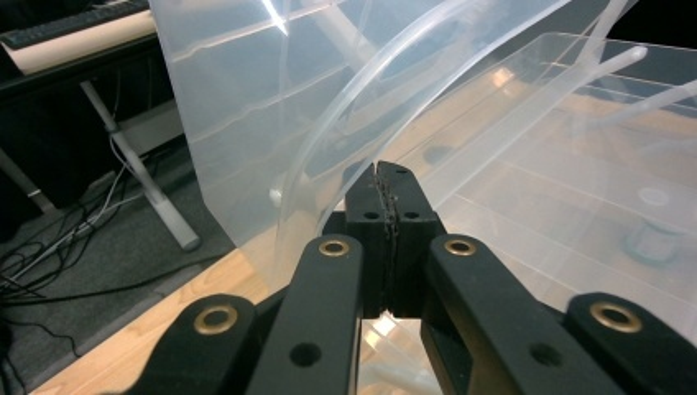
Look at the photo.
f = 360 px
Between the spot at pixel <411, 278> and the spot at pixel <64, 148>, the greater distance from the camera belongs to the spot at pixel <64, 148>.
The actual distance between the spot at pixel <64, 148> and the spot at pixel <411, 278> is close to 1.98 metres.
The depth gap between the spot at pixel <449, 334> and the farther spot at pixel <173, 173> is 1.68 metres.
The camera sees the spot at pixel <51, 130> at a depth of 1.52 metres.
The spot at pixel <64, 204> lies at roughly 1.66 metres from the camera.
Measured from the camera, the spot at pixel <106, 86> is 1.47 metres away.
